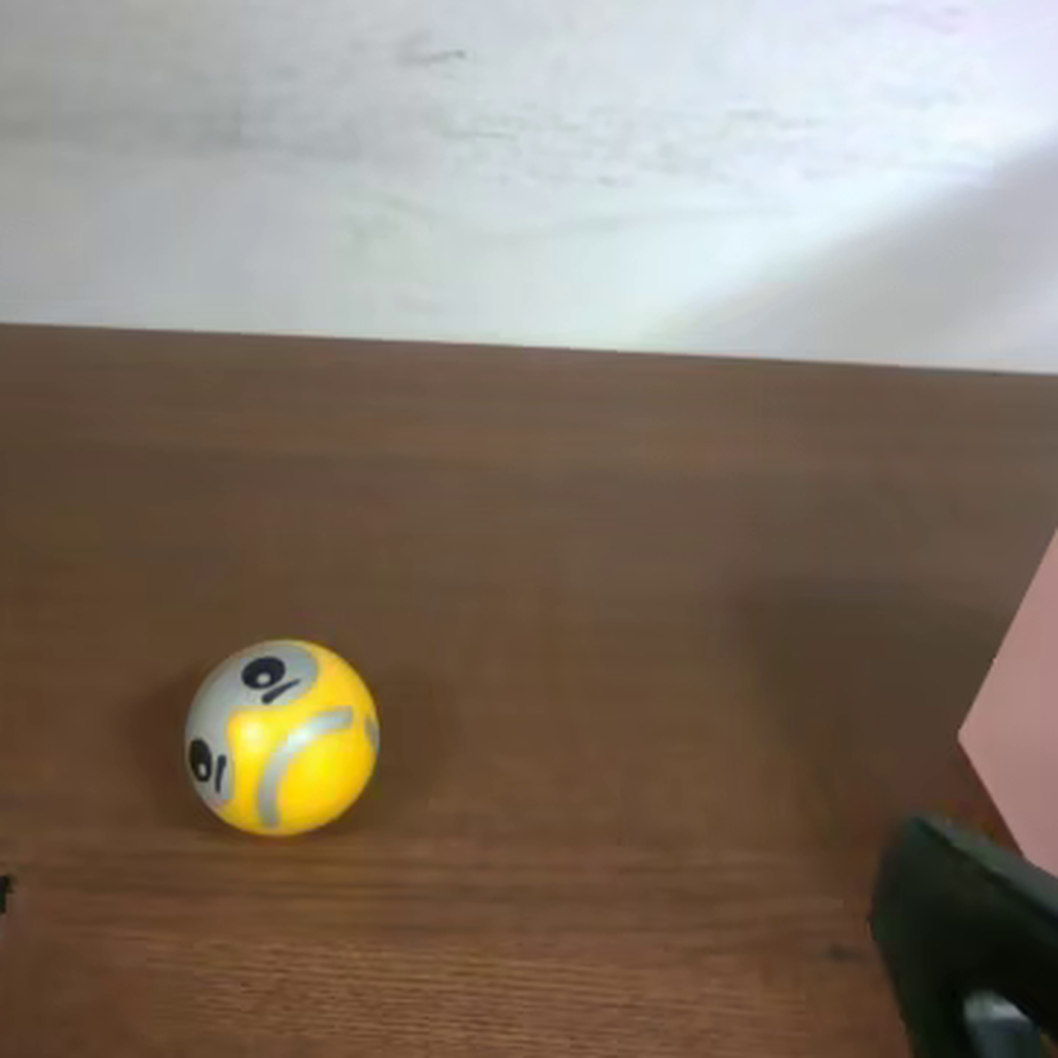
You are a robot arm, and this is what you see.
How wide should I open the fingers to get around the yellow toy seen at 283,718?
The physical width of the yellow toy seen at 283,718 comes out to 5.6 centimetres.
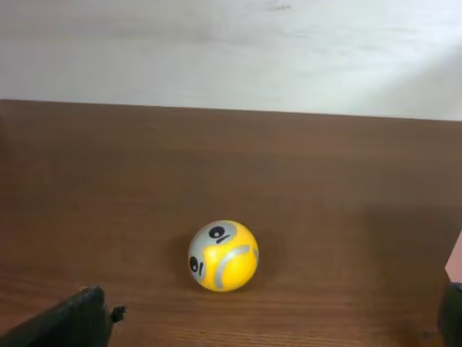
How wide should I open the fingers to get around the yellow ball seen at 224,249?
The physical width of the yellow ball seen at 224,249 comes out to 5.7 centimetres.
